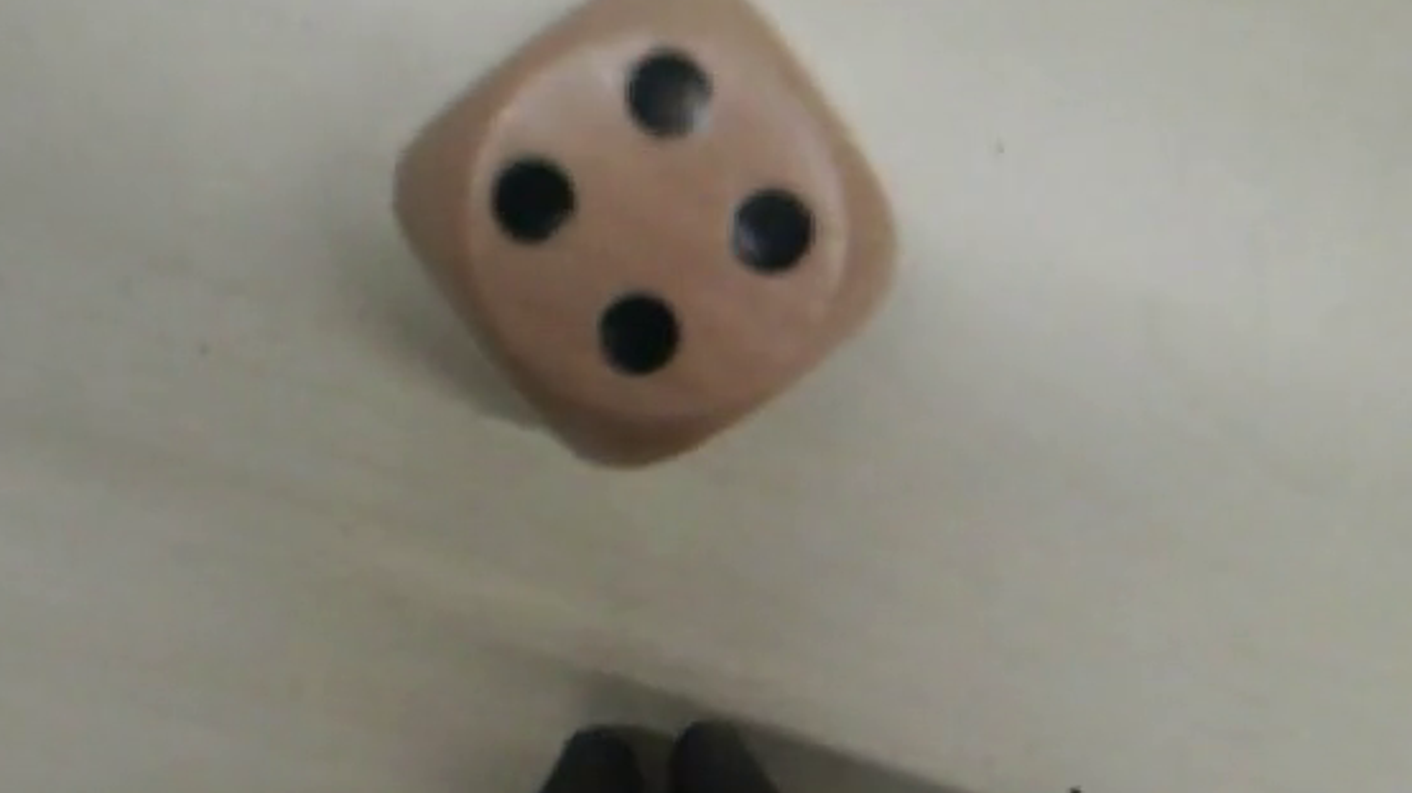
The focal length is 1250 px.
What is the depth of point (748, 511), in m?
0.119
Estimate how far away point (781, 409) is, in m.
0.117
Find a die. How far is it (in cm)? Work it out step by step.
Position in the image: (643, 210)
Opposite edges: (522, 46), (779, 388)
Size in the image = √((779 − 522)² + (388 − 46)²) = 428 px
Real size ≈ 2.9 cm
Depth = focal length × real size / size in the image = 1250 × 2.9 / 428 = 8.5 cm
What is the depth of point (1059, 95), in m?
0.110
